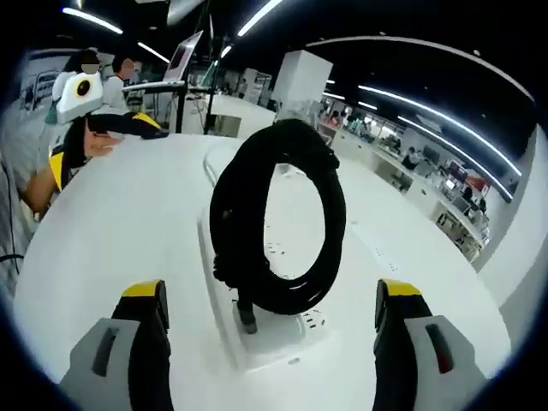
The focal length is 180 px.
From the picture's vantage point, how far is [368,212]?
1.412 ft

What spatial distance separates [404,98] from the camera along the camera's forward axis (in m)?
3.060

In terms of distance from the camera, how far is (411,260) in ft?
0.988

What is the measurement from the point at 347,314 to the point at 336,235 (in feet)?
0.446

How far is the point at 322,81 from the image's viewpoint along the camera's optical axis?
3838 mm

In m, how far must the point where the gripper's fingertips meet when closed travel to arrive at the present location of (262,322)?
0.068

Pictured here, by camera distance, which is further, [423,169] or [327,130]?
[327,130]

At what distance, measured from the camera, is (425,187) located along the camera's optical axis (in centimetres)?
163.0

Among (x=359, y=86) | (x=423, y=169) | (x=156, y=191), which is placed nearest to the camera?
(x=156, y=191)

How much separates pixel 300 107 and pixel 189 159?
442.4 centimetres

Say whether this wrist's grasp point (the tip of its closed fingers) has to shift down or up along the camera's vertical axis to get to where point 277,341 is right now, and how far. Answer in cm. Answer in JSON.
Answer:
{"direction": "down", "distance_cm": 7.5}

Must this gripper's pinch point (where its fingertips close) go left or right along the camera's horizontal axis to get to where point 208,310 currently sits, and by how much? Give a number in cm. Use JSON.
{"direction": "left", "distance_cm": 7.3}

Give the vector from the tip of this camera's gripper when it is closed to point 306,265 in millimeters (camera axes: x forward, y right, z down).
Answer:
(105, 35, 26)

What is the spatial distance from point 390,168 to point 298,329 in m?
3.135

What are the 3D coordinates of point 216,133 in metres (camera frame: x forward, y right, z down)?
(2.039, -0.691, -0.891)

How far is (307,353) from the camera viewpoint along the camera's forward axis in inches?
5.14

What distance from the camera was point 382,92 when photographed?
3418 mm

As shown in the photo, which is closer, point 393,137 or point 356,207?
point 356,207

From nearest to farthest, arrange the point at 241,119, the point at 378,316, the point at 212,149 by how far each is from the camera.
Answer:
the point at 378,316
the point at 212,149
the point at 241,119

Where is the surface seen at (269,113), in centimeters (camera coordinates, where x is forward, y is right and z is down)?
(201.5, -3.7, -112.2)

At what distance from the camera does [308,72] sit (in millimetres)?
3637

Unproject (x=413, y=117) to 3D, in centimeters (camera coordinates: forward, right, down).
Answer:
(313.8, 359.6, -222.7)

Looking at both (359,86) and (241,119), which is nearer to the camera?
(241,119)

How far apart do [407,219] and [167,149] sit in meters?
0.770

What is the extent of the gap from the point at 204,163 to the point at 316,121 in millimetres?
3532

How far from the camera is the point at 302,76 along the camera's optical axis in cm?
367.5

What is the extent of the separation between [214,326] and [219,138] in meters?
0.603
